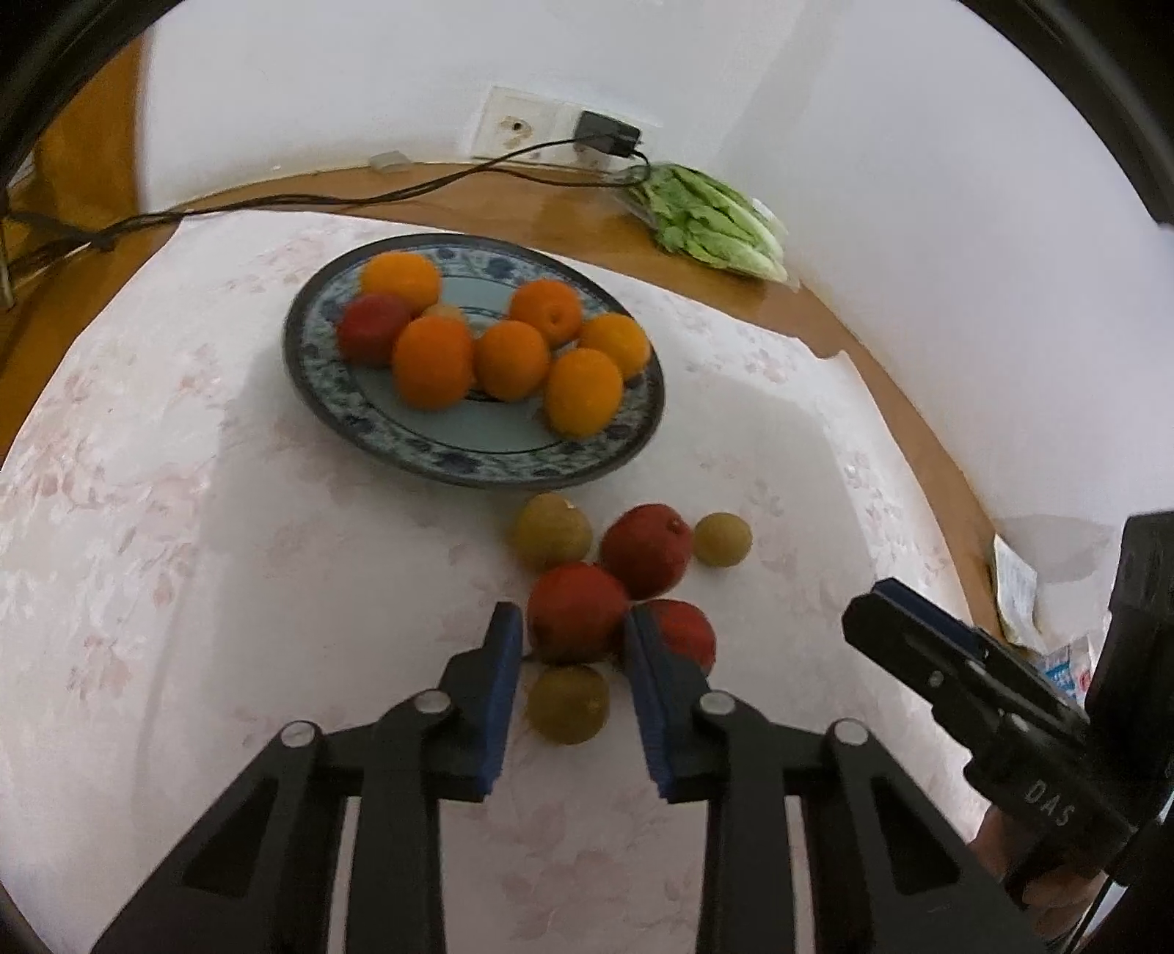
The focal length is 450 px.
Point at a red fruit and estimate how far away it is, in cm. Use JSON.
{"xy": [646, 548], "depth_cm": 14.3}
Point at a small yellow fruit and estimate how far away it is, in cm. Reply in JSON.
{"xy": [723, 538], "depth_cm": 17.5}
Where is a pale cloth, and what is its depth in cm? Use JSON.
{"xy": [213, 574], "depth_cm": 10.9}
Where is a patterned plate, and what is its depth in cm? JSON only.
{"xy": [483, 442], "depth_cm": 16.9}
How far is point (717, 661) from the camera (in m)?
0.16
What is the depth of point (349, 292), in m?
0.18
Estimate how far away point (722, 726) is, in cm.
7.1
